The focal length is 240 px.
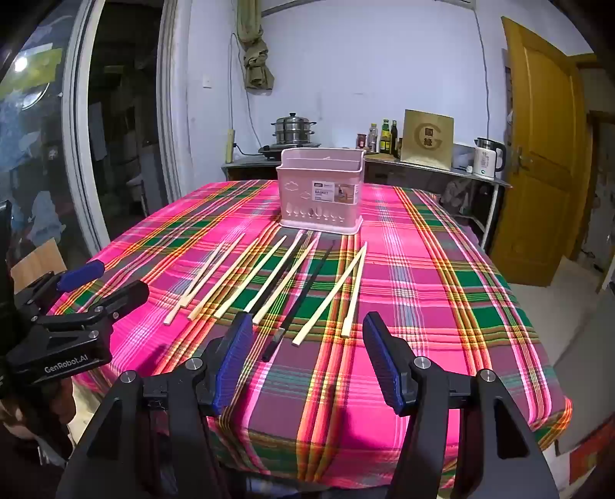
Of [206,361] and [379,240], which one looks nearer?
[206,361]

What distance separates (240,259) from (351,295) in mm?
167

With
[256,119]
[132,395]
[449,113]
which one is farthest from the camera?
[256,119]

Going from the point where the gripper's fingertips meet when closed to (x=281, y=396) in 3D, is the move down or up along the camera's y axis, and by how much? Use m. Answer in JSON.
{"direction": "down", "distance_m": 0.070}

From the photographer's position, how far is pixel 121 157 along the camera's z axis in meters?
2.160

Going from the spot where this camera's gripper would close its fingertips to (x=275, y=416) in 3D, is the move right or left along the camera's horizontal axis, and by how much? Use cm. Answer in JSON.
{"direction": "left", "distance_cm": 2.3}

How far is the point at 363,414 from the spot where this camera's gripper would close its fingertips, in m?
0.089

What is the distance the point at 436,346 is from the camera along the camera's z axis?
7.39 inches

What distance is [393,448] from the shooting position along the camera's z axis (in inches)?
4.52

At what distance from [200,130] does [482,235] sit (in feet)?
6.032

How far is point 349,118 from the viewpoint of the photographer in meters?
1.470

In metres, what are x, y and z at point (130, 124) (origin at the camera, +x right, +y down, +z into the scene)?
(-2.182, -1.663, 1.974)

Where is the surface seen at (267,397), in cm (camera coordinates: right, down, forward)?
(-3.0, 10.8, 15.8)

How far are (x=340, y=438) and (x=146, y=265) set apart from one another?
1.201ft

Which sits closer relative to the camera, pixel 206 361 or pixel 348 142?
pixel 206 361

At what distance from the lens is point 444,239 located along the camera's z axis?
0.371 m

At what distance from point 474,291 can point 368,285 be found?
0.480 ft

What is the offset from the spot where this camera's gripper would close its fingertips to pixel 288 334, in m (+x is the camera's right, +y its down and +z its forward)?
(-0.017, 0.036, 0.085)

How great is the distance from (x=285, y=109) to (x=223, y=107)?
1.689ft

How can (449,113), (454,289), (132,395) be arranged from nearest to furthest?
(132,395) → (454,289) → (449,113)

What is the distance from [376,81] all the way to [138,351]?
1.844m

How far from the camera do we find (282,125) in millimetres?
1340

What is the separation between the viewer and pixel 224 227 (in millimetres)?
436

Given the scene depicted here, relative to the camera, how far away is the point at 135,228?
471 mm

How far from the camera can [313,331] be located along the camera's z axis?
21.7 cm

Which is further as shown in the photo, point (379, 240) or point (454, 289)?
point (379, 240)

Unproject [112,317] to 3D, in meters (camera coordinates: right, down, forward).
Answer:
(-0.122, 0.038, 0.109)
